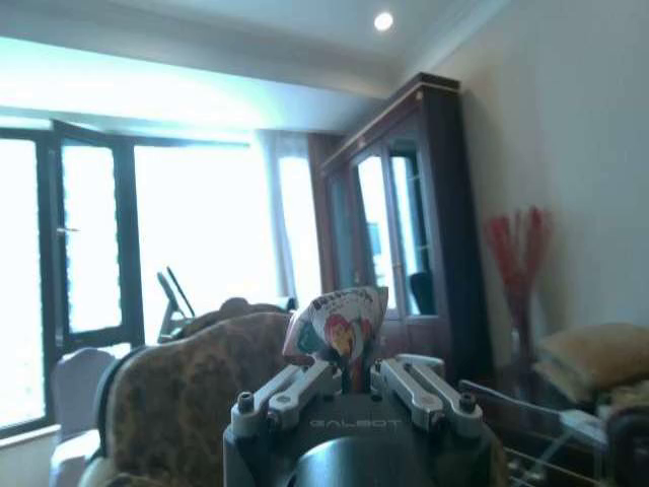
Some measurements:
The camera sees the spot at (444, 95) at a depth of 98 in.
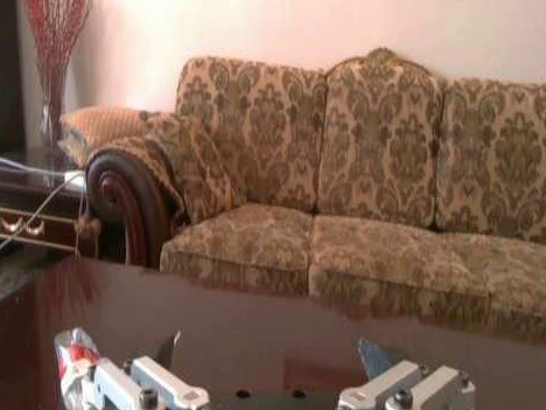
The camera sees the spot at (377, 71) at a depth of 74 in.
